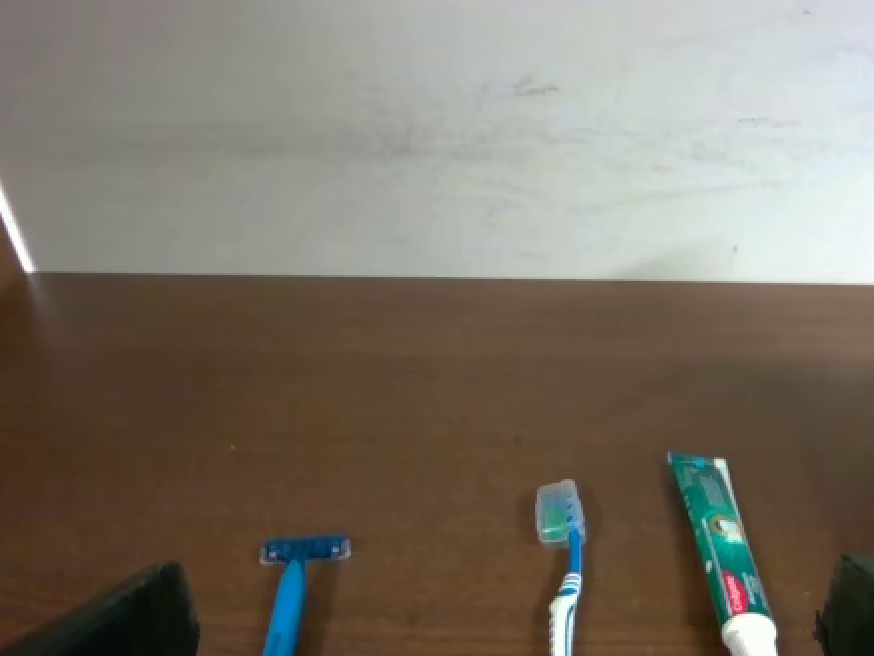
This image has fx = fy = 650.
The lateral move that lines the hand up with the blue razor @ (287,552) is 11.4 cm to the left.
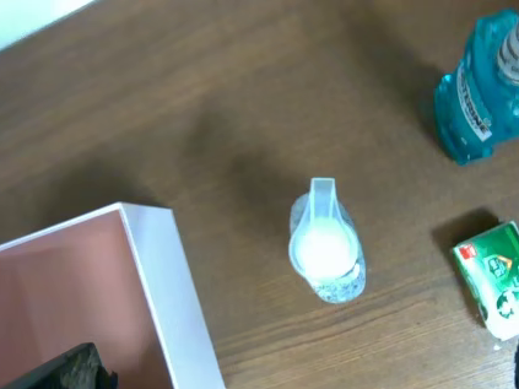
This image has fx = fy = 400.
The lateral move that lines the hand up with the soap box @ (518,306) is 18.5 cm to the right.
